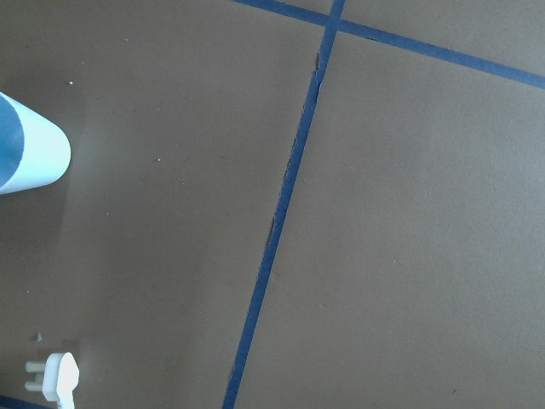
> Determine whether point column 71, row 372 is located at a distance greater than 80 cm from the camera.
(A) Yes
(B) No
(B) No
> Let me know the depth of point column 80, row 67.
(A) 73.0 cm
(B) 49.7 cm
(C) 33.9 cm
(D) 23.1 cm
(C) 33.9 cm
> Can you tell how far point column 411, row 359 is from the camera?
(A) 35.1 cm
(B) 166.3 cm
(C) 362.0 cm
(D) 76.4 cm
(A) 35.1 cm
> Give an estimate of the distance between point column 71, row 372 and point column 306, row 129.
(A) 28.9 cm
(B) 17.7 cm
(A) 28.9 cm
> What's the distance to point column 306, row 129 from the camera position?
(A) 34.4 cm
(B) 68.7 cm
(A) 34.4 cm
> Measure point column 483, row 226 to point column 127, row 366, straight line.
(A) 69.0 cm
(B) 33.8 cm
(B) 33.8 cm
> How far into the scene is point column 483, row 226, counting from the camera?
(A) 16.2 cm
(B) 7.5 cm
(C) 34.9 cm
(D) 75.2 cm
(C) 34.9 cm
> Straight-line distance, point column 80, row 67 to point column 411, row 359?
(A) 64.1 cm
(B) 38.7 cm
(B) 38.7 cm
